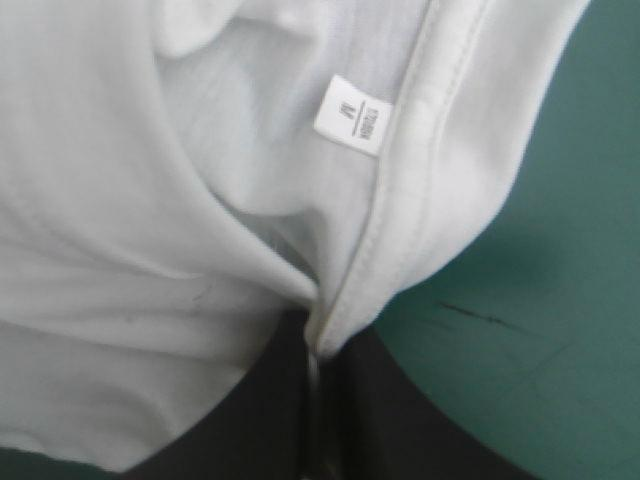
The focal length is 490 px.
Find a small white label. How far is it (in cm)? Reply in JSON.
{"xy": [355, 122], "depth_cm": 9.1}
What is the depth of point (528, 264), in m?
0.103
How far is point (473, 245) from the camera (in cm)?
10.3
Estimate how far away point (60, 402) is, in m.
0.113
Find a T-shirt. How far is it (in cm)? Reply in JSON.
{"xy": [151, 200], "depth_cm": 9.0}
